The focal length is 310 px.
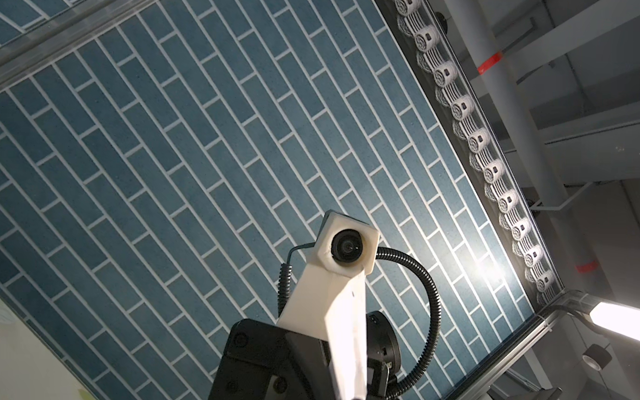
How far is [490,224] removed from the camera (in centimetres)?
71.7

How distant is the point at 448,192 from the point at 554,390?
43.2 cm

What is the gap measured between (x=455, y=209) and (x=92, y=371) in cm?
79.1

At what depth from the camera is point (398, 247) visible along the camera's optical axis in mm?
678

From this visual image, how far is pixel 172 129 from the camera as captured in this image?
0.621m

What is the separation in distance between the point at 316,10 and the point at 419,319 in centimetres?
65.8

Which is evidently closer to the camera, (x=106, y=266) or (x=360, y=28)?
(x=106, y=266)

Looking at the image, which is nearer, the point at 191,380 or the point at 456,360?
the point at 191,380

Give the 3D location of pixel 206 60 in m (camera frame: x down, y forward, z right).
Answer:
(-0.242, 0.632, -0.209)

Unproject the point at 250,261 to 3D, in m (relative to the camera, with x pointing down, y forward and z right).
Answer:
(0.119, 0.638, -0.136)

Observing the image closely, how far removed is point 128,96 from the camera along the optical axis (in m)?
0.612

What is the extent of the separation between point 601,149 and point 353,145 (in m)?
1.887

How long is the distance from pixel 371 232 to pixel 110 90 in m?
0.617

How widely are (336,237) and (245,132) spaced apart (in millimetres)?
503

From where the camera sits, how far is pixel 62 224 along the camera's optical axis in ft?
1.946

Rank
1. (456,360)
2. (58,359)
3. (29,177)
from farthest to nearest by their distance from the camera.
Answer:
(456,360), (29,177), (58,359)

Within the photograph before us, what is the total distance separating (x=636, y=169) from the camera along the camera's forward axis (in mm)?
1562

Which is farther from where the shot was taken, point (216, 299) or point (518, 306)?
point (518, 306)

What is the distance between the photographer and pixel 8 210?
1.908ft

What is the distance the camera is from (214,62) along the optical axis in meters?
0.634

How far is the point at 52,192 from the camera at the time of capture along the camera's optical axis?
0.592 meters

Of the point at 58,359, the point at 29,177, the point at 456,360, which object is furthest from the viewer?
the point at 456,360

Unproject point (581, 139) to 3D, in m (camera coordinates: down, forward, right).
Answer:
(-0.340, 1.796, 1.598)
